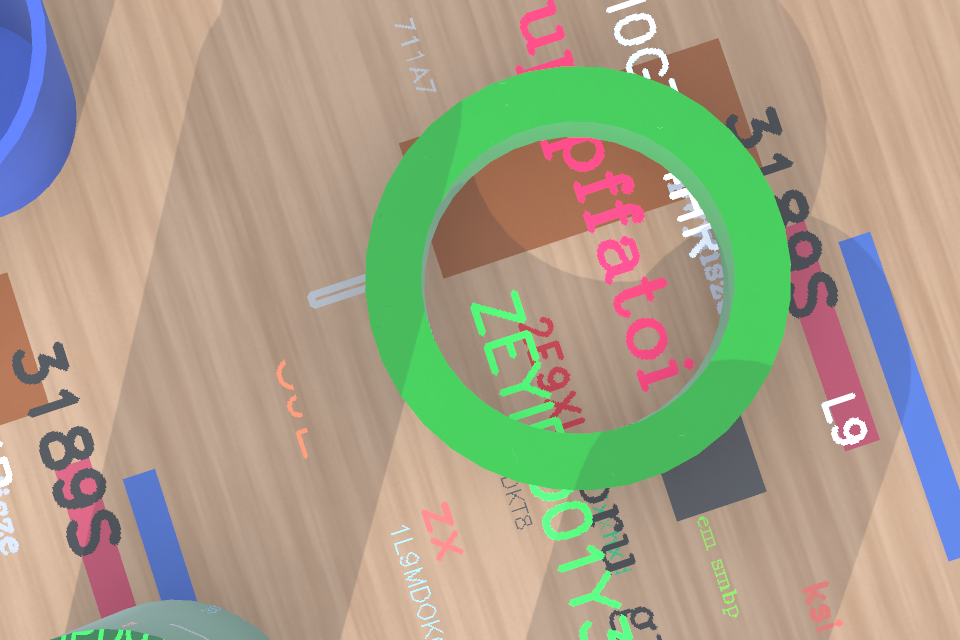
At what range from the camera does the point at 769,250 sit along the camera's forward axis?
49.9cm

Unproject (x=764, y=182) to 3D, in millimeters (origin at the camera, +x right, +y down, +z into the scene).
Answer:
(69, -33, 500)

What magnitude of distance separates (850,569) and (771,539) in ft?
0.07

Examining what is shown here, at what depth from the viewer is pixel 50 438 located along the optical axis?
1.709 feet

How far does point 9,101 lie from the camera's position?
523 mm

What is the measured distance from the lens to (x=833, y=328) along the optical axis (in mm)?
522

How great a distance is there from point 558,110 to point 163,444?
0.13 m

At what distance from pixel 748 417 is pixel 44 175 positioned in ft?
0.61

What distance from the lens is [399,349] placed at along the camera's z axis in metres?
0.50

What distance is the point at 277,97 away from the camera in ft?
1.73

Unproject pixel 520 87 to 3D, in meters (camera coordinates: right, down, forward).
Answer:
(0.010, -0.057, 0.502)

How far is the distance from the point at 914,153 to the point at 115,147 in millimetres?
204

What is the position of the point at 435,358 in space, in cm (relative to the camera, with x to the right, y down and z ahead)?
(-1.1, 0.9, 49.8)

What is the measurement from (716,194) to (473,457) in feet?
0.28

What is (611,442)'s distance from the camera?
0.50 meters

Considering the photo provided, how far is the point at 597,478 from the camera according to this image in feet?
1.63

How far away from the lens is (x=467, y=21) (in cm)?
52.8

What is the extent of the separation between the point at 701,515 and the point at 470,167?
10.5cm
